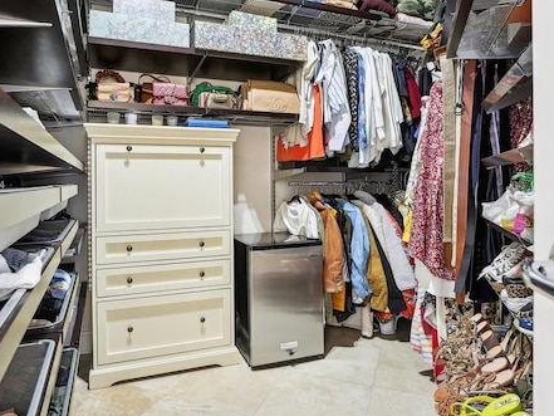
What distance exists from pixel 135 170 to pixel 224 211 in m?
0.56

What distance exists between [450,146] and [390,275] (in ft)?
3.75

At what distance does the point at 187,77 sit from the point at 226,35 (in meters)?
0.54

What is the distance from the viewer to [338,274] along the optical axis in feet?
7.76

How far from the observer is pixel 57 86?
4.17 feet

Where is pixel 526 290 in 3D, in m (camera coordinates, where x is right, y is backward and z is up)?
(0.65, -1.05, -0.21)

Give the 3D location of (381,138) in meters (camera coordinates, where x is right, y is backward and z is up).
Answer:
(0.63, -2.31, 0.43)

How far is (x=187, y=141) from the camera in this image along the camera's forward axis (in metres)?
2.03

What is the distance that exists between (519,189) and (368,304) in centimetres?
161

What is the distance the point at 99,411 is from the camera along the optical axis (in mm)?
1692

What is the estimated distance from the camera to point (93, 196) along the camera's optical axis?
1851 mm

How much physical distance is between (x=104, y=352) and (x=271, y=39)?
197cm

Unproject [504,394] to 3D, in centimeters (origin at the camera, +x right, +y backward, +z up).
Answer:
(73, -131, -60)

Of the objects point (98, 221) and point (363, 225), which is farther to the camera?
point (363, 225)

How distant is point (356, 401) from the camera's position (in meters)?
1.85

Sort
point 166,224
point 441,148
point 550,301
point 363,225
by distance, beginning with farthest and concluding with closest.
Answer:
1. point 363,225
2. point 166,224
3. point 441,148
4. point 550,301

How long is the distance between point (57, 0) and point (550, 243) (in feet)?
3.18

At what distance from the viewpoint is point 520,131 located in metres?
1.24

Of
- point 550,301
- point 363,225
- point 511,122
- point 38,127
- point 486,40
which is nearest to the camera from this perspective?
point 550,301

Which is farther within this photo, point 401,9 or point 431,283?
point 401,9

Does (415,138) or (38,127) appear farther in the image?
(415,138)

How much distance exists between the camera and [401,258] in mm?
2432

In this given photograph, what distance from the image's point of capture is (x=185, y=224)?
205 centimetres
